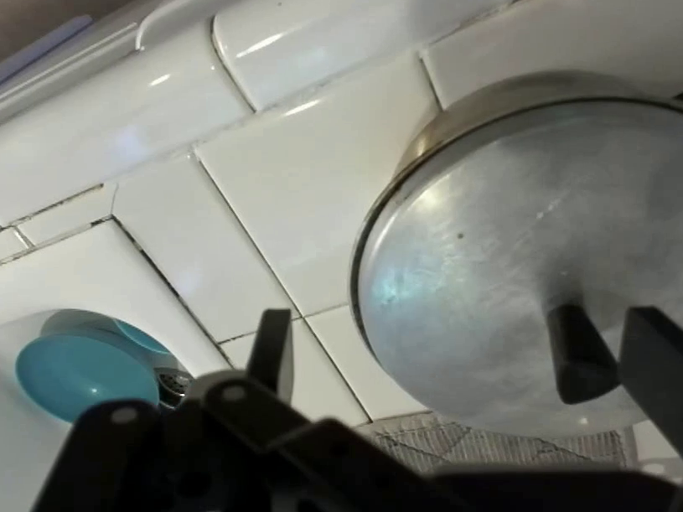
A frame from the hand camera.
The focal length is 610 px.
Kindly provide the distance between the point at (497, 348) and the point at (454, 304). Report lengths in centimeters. I'd say 2.5 cm.
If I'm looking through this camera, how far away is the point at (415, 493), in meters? Close to 0.082 m.
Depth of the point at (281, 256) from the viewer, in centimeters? Roughly 31.3 cm from the viewpoint.
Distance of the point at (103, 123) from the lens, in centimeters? Roughly 27.5 cm from the viewpoint.
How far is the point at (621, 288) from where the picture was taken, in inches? The depth is 8.3 in.
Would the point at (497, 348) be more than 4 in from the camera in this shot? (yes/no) yes
